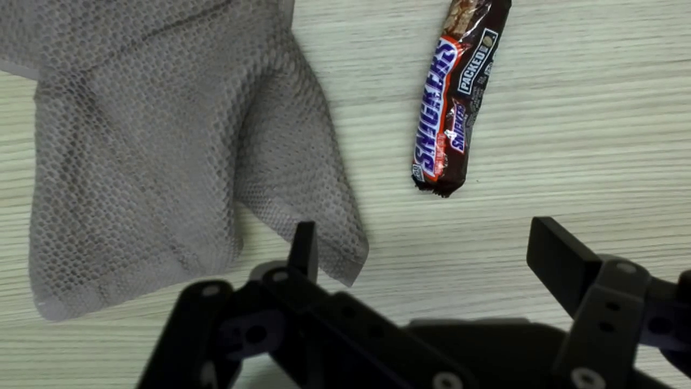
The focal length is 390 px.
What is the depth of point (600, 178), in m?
0.247
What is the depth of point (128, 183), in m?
0.261
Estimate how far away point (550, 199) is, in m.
0.250
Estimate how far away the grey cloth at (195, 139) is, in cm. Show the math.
True span ≈ 18.8 cm
Endpoints: (36, 159), (331, 123)
Span in the image = √((331 − 36)² + (159 − 123)²) = 297 px
Depth = focal length × true span ÷ span in the image = 390 × 18.8 ÷ 297 = 24.7 cm
